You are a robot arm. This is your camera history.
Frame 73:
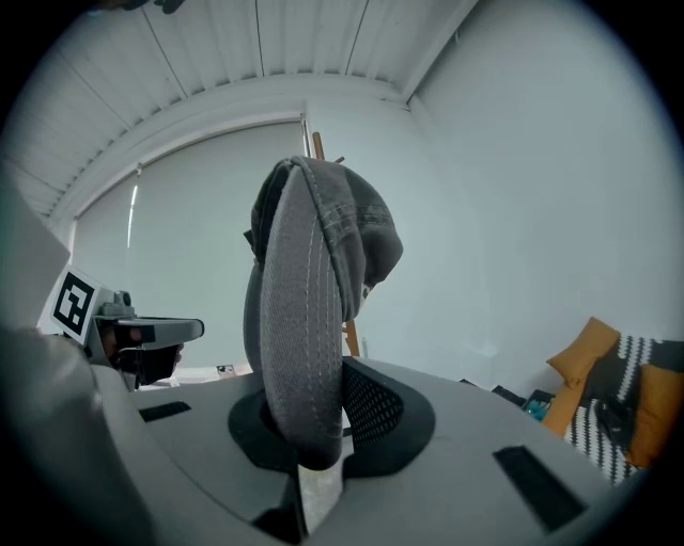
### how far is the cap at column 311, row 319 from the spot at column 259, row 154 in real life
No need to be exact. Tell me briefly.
Straight line: 144 cm.

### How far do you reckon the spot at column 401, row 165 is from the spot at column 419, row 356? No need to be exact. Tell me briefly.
Close to 134 cm.

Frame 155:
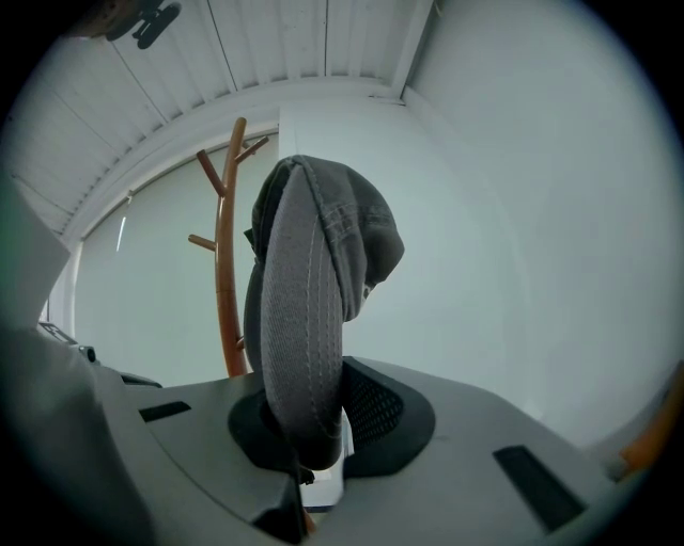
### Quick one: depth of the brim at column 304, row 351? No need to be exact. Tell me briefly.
Roughly 7 cm.

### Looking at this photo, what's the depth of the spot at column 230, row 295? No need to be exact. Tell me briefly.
Roughly 22 cm from the viewpoint.

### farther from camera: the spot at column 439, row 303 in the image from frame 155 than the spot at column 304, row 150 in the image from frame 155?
No.

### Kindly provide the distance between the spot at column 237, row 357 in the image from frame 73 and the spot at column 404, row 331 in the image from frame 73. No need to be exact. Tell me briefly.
Somewhere around 116 cm.

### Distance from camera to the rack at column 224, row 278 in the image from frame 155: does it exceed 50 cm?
No.

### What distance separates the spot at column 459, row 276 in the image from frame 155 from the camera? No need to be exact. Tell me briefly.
Looks like 61 cm.

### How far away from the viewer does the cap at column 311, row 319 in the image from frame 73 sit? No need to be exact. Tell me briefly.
Estimated at 8 cm.

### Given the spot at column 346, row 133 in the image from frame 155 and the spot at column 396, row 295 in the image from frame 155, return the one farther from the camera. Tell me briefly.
The spot at column 346, row 133 in the image from frame 155.

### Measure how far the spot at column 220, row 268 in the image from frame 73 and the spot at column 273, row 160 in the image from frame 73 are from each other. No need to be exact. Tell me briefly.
~87 cm

